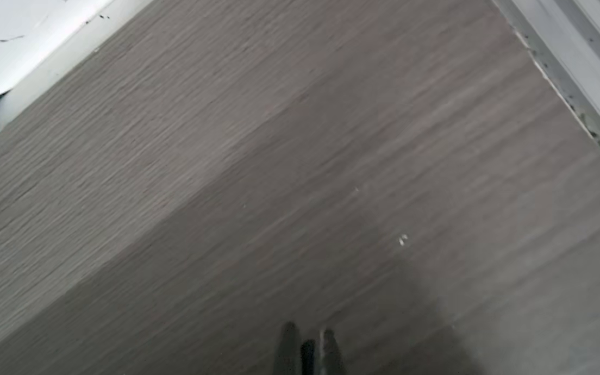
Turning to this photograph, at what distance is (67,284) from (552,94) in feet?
0.96

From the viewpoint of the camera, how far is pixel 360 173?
0.613 ft

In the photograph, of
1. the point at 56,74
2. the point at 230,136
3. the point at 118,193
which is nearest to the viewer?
the point at 230,136

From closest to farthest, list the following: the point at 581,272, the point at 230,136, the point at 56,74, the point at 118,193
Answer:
the point at 581,272 → the point at 230,136 → the point at 118,193 → the point at 56,74

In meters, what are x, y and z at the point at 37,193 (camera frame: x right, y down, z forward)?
(-0.173, 0.001, 0.262)

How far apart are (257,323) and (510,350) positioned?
122 millimetres

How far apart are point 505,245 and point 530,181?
0.098 feet

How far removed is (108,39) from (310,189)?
169 millimetres

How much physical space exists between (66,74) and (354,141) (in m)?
0.21

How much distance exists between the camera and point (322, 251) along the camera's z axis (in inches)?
7.63

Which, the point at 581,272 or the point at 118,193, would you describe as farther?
the point at 118,193

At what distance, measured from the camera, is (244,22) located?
0.688 ft

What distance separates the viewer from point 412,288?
17.9 cm

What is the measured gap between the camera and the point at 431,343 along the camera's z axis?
177mm

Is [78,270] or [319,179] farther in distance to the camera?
[78,270]

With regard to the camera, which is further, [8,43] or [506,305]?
[8,43]

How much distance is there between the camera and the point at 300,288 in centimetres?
19.8

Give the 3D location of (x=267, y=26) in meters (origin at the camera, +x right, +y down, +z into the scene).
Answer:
(-0.018, -0.087, 0.204)

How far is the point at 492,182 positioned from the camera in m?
0.17

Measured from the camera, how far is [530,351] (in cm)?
16.4

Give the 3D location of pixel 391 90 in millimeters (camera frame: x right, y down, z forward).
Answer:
(48, -47, 181)

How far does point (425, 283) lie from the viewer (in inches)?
6.98

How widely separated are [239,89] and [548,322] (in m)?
0.19
